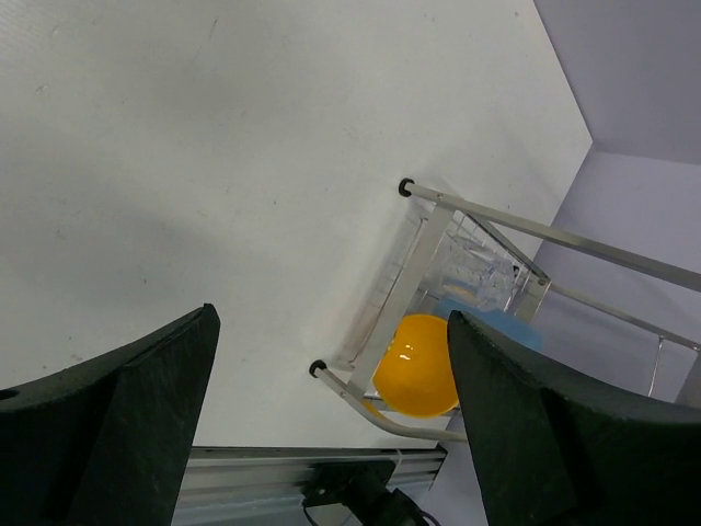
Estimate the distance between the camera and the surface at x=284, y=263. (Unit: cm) That's 46.8 cm.
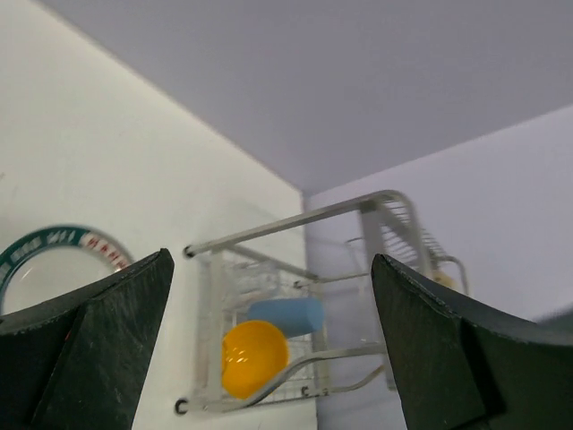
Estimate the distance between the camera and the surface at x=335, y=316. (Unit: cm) That's 95.3 cm.
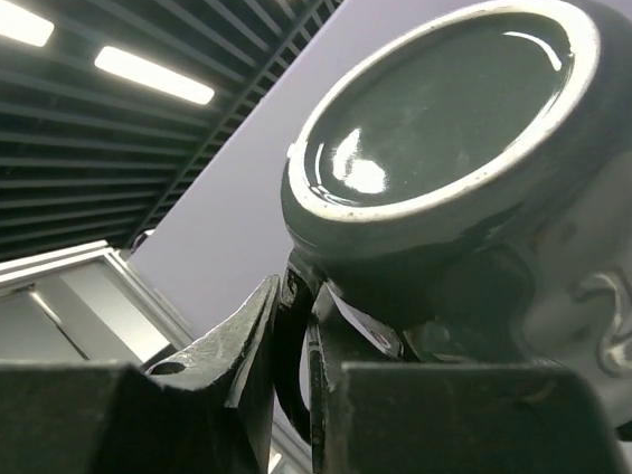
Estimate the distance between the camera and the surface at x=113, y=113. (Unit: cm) That's 249.0 cm.
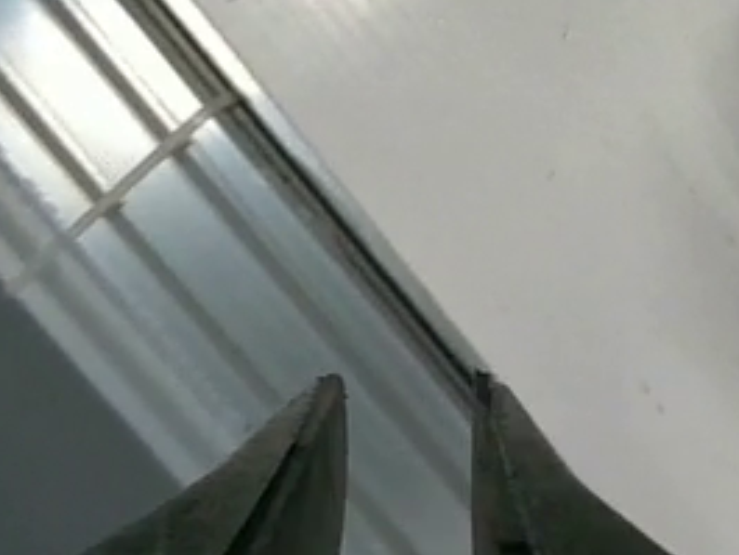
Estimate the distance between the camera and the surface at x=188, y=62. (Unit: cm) That's 31.4 cm.
